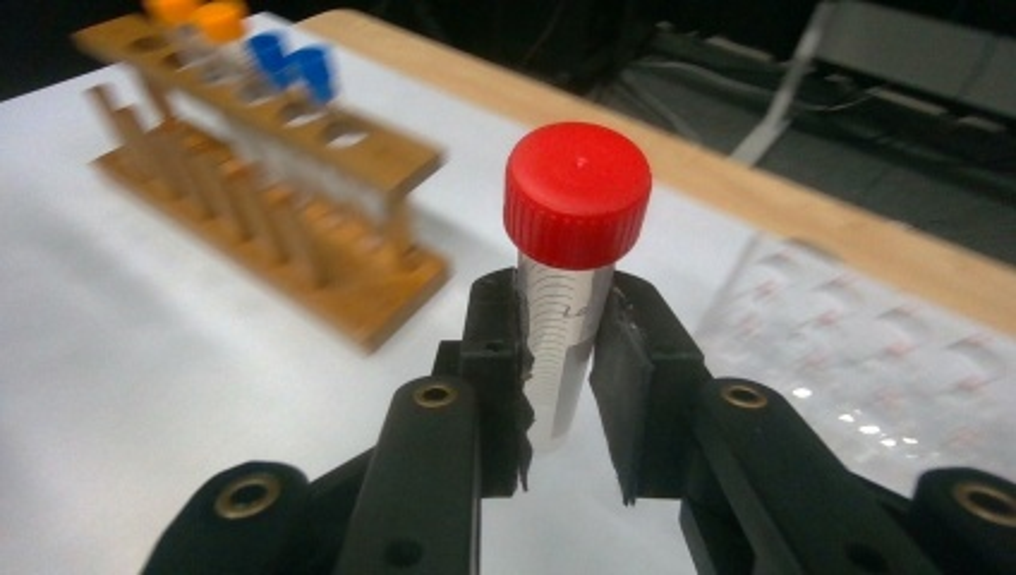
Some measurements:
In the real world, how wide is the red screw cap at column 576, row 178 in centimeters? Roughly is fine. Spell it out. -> two centimetres
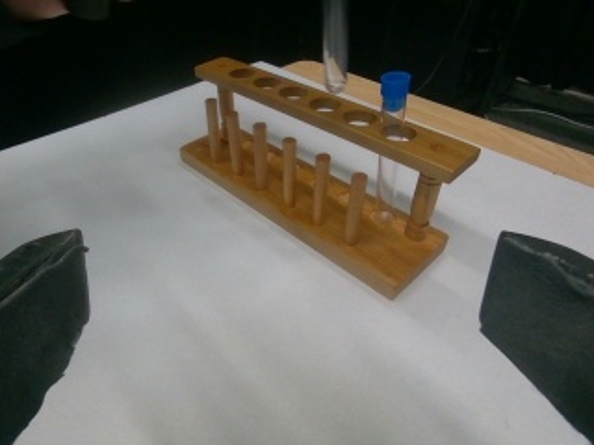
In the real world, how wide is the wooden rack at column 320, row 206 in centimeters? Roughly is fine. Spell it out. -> ten centimetres
